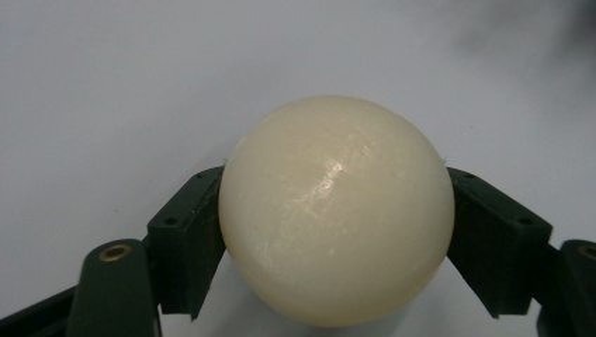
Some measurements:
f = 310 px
<question>Of the surface at (145,108) and the cream egg-shaped ball at (336,211), which one is farther from the camera?</question>
<answer>the surface at (145,108)</answer>
<question>i need the depth for the surface at (86,271)
Write numbers in words.</question>
<answer>six centimetres</answer>
<question>What distance is there between the surface at (16,309) and the cream egg-shaped ball at (336,211)? Write numbers in words.</question>
<answer>thirteen centimetres</answer>
<question>Range to the surface at (47,180)? Write numbers in words.</question>
<answer>fourteen centimetres</answer>
<question>Okay, the surface at (567,167) versus the surface at (16,309): which one's closer to the camera?</question>
<answer>the surface at (16,309)</answer>
<question>depth from camera for the surface at (420,107)
Write numbers in words.</question>
<answer>sixteen centimetres</answer>
<question>How far from the camera would you say the surface at (408,63) is? Write numbers in words.</question>
<answer>seventeen centimetres</answer>
